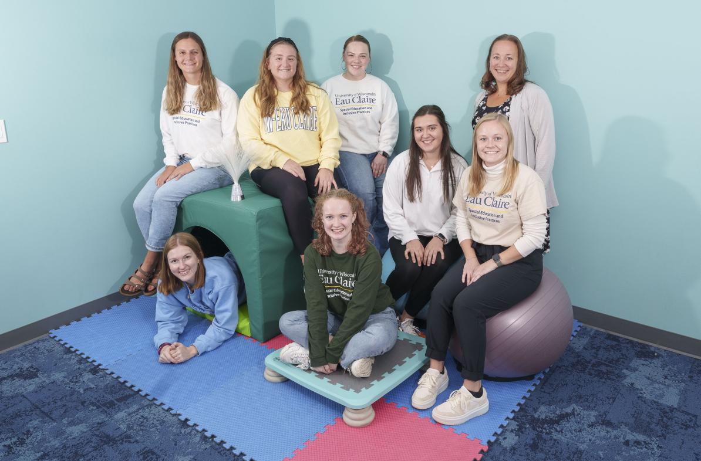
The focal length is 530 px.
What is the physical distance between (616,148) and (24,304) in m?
3.07

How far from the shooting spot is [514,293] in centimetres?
214

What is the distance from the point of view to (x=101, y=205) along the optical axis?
118 inches

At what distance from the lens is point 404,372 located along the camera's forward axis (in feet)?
7.25

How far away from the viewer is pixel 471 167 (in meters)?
2.27

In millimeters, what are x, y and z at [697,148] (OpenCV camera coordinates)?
(1518, -361, 2338)

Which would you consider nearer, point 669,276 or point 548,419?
point 548,419

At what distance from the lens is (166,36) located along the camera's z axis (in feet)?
10.2

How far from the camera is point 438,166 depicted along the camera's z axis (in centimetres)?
260

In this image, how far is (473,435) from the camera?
200cm

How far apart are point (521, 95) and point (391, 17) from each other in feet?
3.45

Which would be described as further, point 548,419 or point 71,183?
point 71,183

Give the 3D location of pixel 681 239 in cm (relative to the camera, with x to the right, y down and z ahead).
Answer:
(153, 4, 247)

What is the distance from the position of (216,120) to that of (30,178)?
0.98m

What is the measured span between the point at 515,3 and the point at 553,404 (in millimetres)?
1903

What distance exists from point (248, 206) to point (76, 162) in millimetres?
1068

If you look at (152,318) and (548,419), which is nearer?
(548,419)

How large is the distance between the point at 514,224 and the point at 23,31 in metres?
2.46

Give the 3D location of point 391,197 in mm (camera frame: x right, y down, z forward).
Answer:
(206, -165, 2654)

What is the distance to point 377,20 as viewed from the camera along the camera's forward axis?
126 inches

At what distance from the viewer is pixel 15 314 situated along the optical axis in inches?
108
